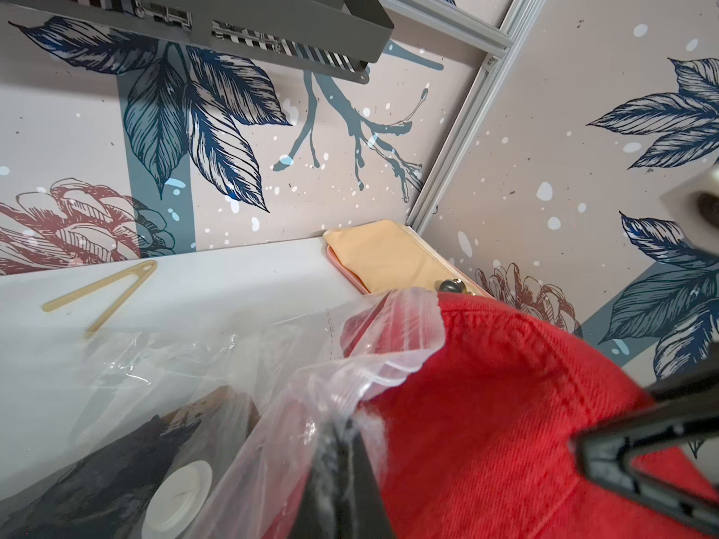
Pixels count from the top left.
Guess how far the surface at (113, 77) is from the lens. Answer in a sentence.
The surface at (113, 77) sits about 34.8 cm away.
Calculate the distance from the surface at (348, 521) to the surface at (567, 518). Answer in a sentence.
They're about 10.6 cm apart.
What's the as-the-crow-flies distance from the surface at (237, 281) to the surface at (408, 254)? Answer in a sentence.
That's roughly 39.4 cm.
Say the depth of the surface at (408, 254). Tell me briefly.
72.3 cm or so.
